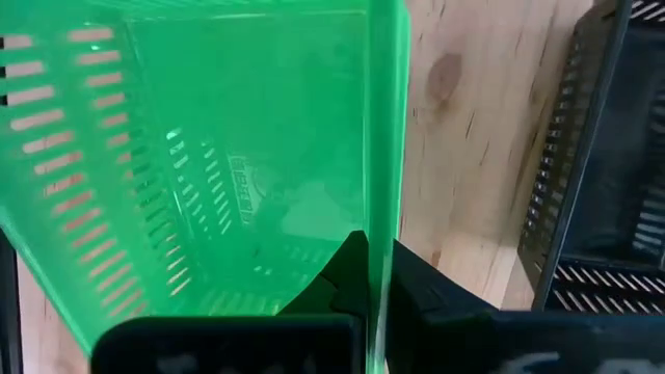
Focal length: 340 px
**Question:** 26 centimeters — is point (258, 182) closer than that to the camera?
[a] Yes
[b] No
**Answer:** [a]

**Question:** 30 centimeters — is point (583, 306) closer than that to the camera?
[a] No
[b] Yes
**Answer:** [b]

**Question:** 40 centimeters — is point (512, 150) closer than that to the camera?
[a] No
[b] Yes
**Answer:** [b]

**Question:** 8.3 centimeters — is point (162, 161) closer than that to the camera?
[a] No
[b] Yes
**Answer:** [a]

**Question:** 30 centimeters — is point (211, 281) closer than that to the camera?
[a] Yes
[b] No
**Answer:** [a]

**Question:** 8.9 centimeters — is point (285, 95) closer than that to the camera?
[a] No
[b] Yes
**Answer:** [a]

